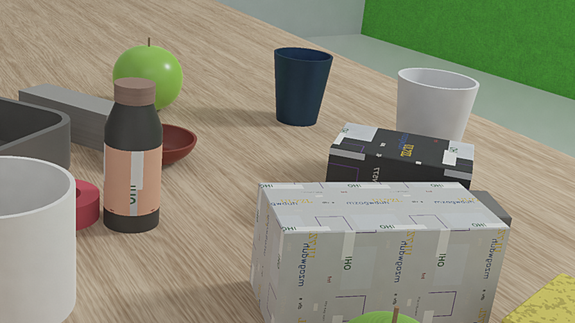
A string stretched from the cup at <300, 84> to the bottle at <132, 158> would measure thirty-two centimetres.
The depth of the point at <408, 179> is fifty-eight centimetres.
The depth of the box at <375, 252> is forty-three centimetres.
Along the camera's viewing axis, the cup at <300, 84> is eighty-one centimetres out.
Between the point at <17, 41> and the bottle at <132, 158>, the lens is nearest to the bottle at <132, 158>.
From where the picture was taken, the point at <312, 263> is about forty-two centimetres away.
